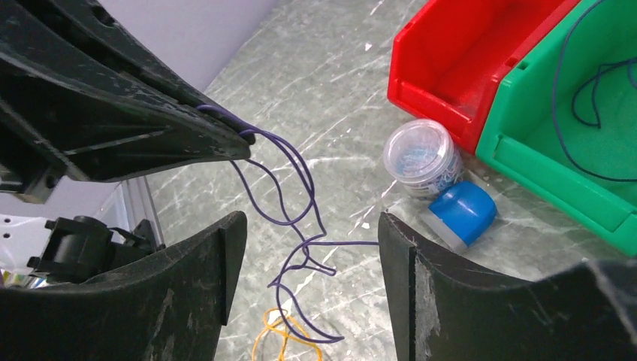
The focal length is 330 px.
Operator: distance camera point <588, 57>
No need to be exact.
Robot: Roughly 0.25 m
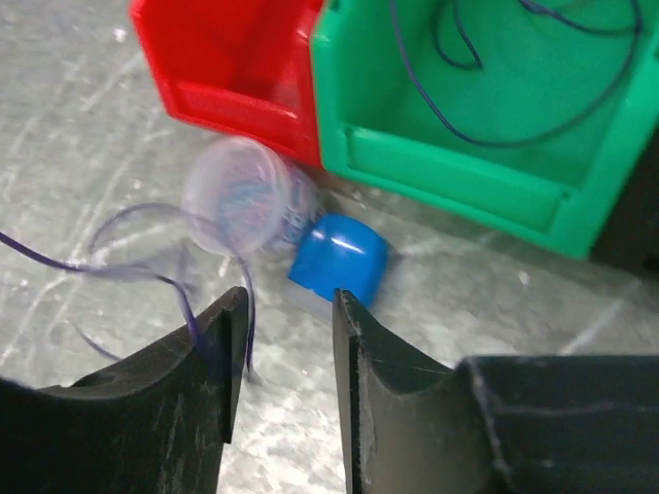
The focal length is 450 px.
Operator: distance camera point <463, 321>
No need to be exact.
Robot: Roughly 0.22 m
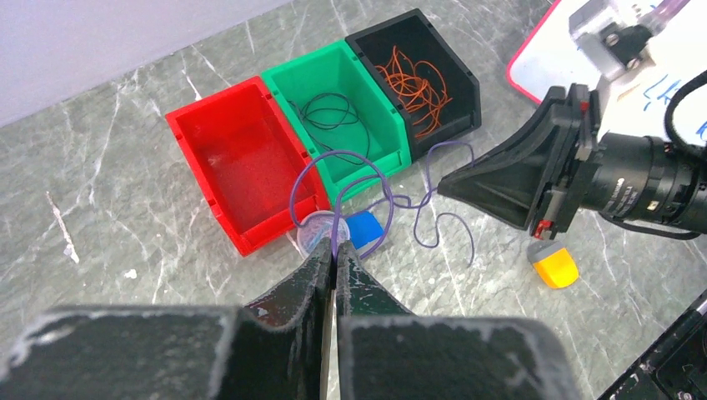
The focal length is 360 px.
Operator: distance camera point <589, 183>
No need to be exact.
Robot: Roughly 0.23 m
